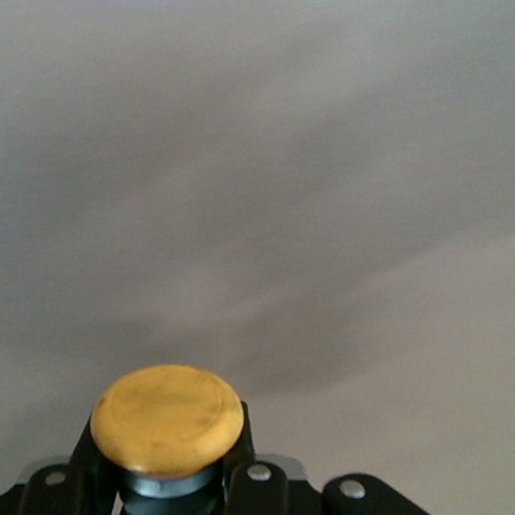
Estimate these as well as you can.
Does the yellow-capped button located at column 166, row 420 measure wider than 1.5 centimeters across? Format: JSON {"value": true}
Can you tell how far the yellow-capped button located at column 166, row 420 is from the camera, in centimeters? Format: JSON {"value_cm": 12.8}
